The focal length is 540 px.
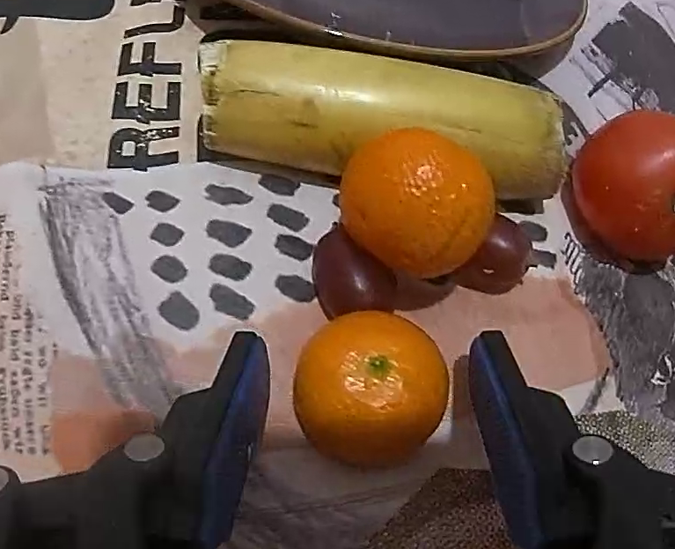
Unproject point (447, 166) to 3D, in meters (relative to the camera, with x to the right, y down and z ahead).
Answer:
(0.024, -0.024, 0.116)

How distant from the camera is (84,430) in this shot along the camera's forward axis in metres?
0.116

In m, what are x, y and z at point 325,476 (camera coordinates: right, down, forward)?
(-0.003, 0.046, 0.118)

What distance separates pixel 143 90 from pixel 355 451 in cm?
13.1

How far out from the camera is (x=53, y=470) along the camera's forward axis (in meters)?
0.110

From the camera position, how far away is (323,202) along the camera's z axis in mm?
154

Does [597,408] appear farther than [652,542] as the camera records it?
Yes

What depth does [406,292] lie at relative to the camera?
0.470ft

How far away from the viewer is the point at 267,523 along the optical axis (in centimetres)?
11.1

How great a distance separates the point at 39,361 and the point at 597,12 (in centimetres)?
27.0

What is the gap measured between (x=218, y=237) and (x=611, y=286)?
118 millimetres

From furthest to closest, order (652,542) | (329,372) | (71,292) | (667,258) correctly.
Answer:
(667,258)
(71,292)
(329,372)
(652,542)

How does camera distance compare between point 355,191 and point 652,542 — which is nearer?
point 652,542

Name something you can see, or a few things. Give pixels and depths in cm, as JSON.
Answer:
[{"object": "tomato", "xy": [635, 182], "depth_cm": 13.7}, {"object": "small mandarin", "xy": [371, 385], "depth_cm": 10.7}, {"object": "longer yellow stick", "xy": [371, 116], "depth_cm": 13.8}]

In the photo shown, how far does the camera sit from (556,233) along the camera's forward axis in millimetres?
158

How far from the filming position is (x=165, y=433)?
0.089 meters

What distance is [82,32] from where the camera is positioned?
0.169 m

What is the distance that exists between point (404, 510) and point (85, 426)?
0.249 feet
